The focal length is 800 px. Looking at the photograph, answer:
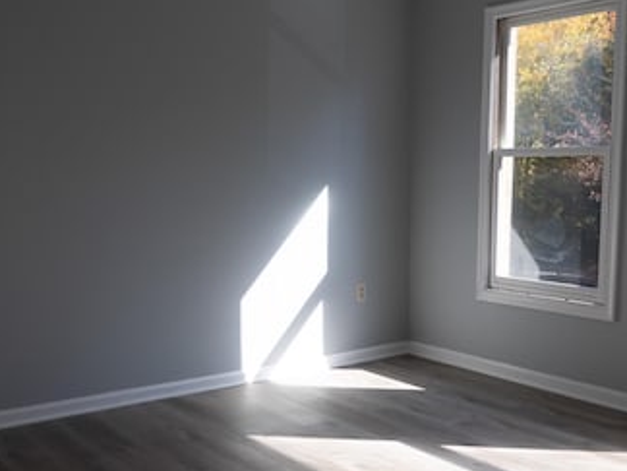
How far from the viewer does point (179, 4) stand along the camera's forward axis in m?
4.14

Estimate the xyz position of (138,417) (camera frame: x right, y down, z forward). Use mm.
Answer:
(-848, 884, 3877)

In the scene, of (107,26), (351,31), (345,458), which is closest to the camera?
(345,458)

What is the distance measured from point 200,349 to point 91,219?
93 centimetres

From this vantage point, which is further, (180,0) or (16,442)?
(180,0)

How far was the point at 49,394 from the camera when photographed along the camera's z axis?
3.88 metres

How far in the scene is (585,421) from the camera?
3.82 m

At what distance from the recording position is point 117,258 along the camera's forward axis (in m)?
4.02

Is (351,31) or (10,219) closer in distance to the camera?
(10,219)

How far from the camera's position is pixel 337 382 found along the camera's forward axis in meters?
4.56

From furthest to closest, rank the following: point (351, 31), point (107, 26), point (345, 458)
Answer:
point (351, 31), point (107, 26), point (345, 458)

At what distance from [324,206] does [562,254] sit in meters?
1.40

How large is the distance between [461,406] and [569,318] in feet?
2.58

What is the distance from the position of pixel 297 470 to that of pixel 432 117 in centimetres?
261

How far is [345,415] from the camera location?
3.93 m

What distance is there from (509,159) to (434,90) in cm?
71

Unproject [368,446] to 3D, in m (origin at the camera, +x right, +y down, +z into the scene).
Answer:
(0.24, 0.92, 3.47)

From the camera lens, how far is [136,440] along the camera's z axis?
355cm

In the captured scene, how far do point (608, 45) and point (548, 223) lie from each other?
0.99 m

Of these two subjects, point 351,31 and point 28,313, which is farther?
point 351,31

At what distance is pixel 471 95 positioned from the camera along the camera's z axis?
4.76 m

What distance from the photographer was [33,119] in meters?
3.75

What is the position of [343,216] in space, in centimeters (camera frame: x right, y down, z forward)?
(18, -12, 491)
